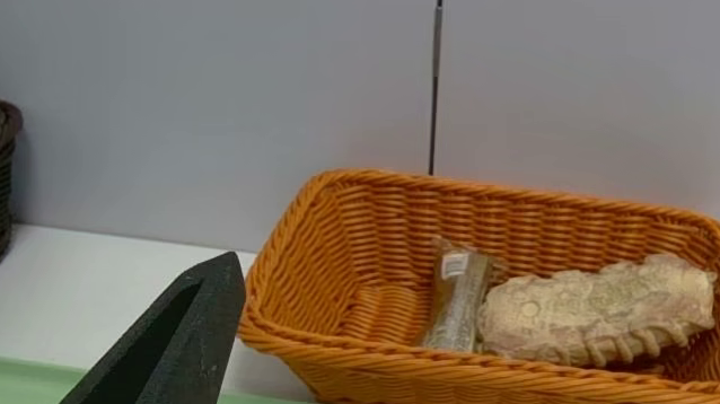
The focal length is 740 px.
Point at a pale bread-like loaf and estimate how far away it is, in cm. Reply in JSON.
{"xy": [573, 317], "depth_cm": 45.7}
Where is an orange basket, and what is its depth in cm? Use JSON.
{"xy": [339, 283], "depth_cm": 51.9}
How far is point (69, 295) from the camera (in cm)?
54.2
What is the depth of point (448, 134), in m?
0.51
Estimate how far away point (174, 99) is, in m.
0.52
